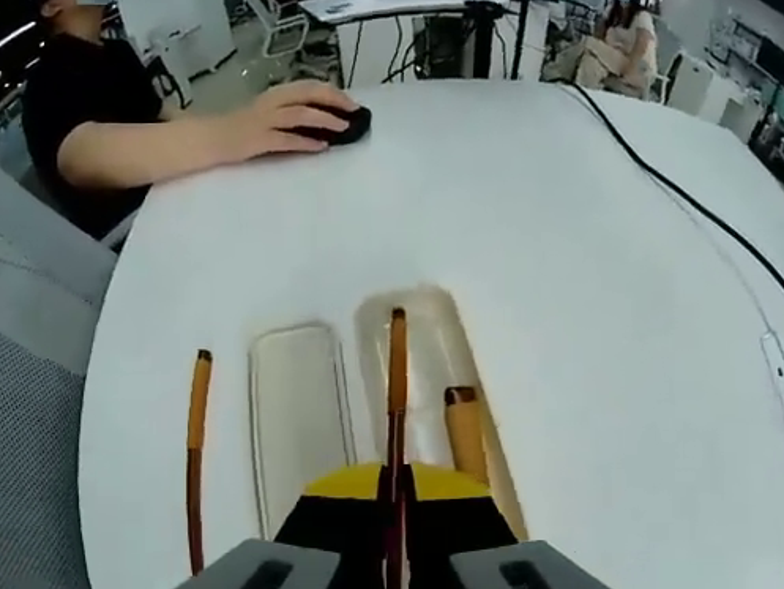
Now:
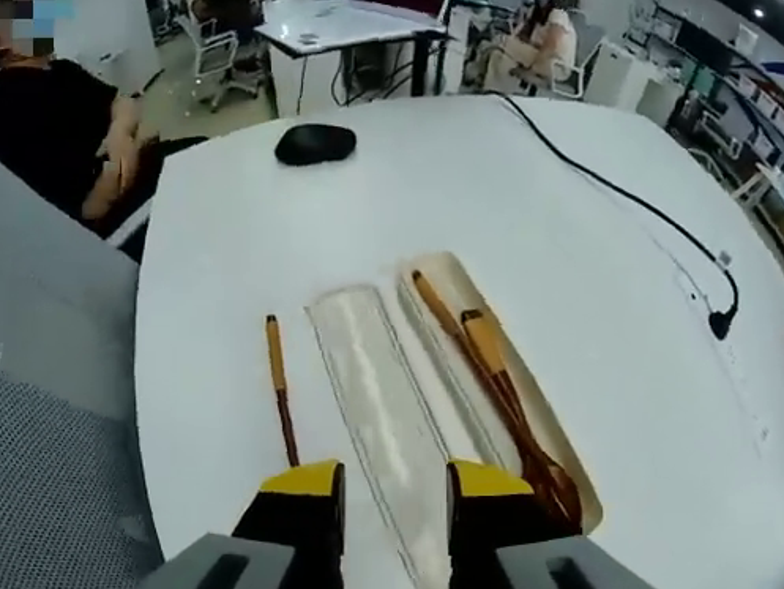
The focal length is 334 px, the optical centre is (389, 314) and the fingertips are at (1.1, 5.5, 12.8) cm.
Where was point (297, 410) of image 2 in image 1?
[208, 474]
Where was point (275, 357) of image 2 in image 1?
[196, 407]
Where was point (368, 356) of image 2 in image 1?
[304, 423]
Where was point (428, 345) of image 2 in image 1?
[378, 415]
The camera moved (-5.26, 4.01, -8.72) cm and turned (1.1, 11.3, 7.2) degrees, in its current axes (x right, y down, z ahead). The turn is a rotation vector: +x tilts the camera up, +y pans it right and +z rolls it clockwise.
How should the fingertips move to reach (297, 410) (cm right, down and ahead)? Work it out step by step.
Match in image 1: (208, 474)
Lens distortion: too large to triangulate
Estimated depth ≈ 21.6 cm
Right of the camera ≈ -6.3 cm
Down from the camera ≈ 6.6 cm
From the fingertips = (right, down, depth) - fingertips = (-6.3, 6.6, 21.6) - (1.1, 5.5, 12.8) = (-7.4, 1.1, 8.8) cm
Would closing now pinch that exact spot? no
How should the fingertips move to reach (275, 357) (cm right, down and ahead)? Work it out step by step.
Match in image 1: (196, 407)
Lens distortion: too large to triangulate
Estimated depth ≈ 23.2 cm
Right of the camera ≈ -8.3 cm
Down from the camera ≈ 3.2 cm
From the fingertips = (right, down, depth) - fingertips = (-8.3, 3.2, 23.2) - (1.1, 5.5, 12.8) = (-9.4, -2.3, 10.4) cm
Would closing now pinch that exact spot? no
